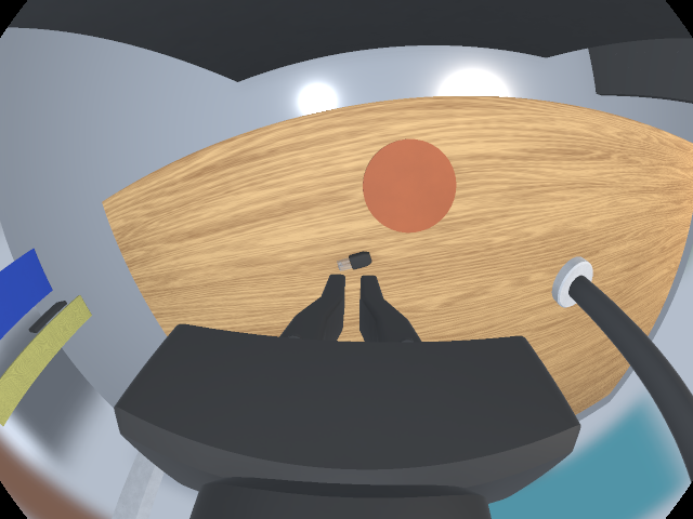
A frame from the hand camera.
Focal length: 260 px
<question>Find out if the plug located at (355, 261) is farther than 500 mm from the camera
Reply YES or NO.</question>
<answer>NO</answer>
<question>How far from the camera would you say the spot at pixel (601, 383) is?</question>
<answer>523 mm</answer>
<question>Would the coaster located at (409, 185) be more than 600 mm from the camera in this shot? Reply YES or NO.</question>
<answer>NO</answer>
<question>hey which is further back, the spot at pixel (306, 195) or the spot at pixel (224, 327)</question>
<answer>the spot at pixel (224, 327)</answer>
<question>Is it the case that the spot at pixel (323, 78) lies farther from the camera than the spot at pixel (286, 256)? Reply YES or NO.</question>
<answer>YES</answer>
